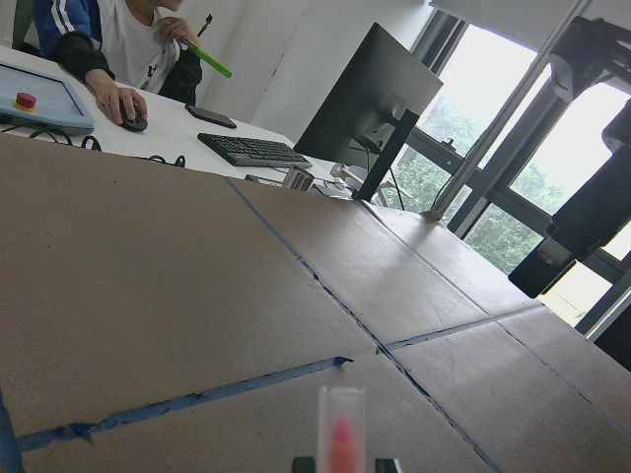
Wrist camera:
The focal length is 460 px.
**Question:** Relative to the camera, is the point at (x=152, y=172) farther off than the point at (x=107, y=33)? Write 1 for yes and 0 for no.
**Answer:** 0

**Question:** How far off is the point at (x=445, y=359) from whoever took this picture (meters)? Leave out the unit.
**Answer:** 0.617

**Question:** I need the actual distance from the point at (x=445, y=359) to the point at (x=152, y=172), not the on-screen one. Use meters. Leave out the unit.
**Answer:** 0.476

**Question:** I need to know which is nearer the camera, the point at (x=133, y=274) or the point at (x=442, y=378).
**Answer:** point at (x=133, y=274)

